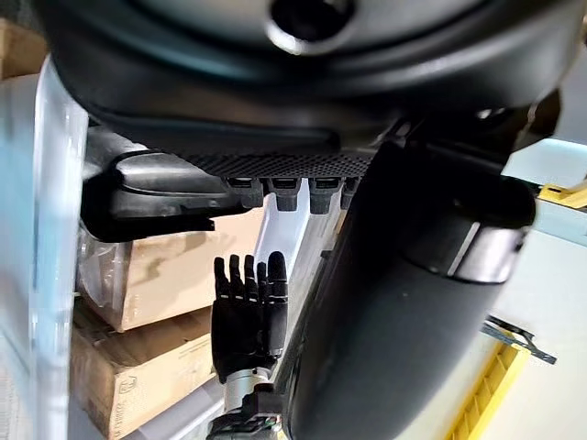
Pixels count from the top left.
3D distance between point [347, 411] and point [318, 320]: 1.0 inches
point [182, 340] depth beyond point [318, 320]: 14.4 inches
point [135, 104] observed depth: 2.0 inches
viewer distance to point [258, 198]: 5.5 inches
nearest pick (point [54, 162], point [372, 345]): point [372, 345]
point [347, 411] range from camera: 2.9 inches
